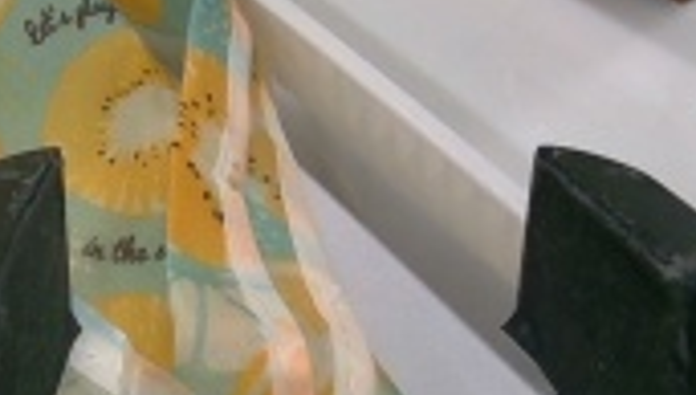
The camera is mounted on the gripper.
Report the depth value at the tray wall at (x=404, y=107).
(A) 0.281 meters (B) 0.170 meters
B
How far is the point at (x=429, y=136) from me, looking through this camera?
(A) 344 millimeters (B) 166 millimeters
B
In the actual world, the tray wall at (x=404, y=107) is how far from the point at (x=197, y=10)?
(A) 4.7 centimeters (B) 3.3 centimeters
A
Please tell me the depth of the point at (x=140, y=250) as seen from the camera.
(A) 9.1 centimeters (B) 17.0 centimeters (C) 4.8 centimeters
B
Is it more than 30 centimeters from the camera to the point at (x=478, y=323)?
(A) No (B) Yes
A
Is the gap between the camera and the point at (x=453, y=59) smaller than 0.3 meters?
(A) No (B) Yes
B
